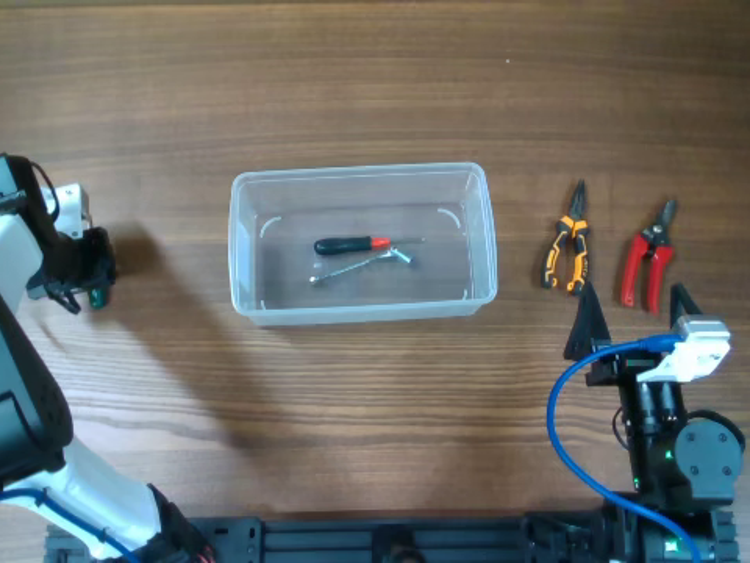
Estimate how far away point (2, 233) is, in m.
0.608
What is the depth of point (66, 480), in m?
0.535
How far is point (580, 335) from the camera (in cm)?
73.1
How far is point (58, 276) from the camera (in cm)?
77.6
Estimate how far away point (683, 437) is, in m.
0.592
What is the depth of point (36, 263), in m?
0.646
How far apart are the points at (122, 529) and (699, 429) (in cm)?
50.4
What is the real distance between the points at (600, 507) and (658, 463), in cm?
11.7
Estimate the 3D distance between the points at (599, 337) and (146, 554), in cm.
47.7
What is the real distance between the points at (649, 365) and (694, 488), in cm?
13.6
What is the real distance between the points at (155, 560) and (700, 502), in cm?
49.9
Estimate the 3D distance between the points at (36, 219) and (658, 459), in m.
0.606
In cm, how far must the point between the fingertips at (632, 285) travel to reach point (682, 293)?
5.0
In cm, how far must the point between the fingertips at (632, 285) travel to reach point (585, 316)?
6.2
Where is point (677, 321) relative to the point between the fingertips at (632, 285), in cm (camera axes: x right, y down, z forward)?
5.0, 3.8, 0.6
